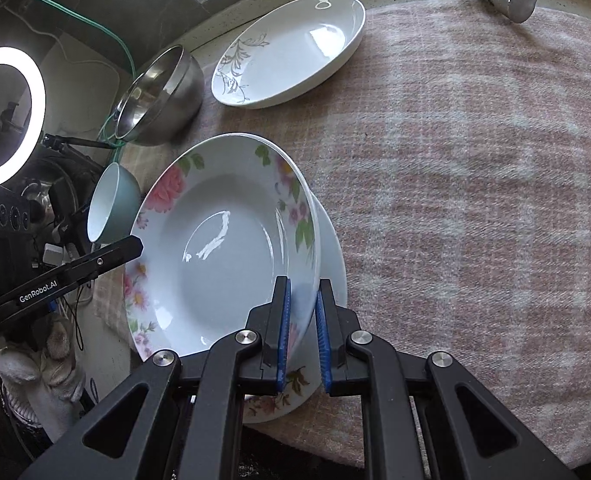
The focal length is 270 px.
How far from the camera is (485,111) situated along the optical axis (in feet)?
0.44

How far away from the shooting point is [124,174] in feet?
0.90

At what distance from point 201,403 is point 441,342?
0.445 feet

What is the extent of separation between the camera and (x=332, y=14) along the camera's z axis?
20.9 cm

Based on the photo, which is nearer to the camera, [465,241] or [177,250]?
[465,241]

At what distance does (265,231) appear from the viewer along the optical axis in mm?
165

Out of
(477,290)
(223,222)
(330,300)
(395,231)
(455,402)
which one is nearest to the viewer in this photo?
(455,402)

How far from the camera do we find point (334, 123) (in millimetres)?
192

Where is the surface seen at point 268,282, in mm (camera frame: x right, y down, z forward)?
(-16, 26, 158)

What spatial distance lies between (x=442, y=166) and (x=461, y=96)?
62 mm

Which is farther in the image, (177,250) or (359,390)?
(177,250)

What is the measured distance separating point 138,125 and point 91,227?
0.17m

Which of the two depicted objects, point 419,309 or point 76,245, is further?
point 76,245

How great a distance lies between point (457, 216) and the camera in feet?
0.46

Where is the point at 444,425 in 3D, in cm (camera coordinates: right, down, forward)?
(3.6, 4.7, 4.6)

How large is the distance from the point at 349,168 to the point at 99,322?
1.653 feet

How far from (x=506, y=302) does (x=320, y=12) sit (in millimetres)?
324

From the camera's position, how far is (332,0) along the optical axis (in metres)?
0.20

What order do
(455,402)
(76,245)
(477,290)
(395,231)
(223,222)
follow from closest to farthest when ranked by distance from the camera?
(455,402) → (477,290) → (395,231) → (223,222) → (76,245)

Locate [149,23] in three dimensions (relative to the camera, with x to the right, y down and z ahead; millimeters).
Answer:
(-325, -461, 368)

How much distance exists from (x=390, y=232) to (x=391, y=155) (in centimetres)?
5.4

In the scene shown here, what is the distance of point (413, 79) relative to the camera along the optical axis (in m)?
0.17

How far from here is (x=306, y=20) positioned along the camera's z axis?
23.2 cm
